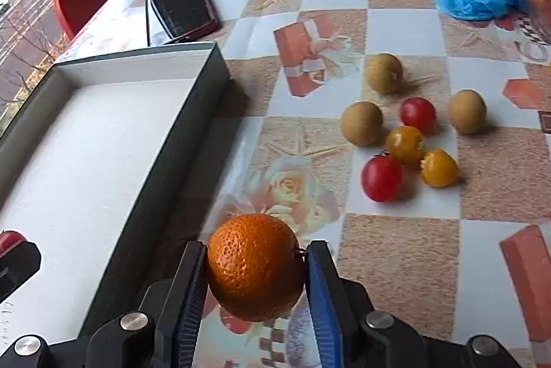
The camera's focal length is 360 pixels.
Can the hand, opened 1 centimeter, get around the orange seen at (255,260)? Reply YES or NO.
NO.

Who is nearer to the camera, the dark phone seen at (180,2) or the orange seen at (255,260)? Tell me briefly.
Should be the orange.

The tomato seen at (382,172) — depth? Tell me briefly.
I'd estimate 17.7 centimeters.

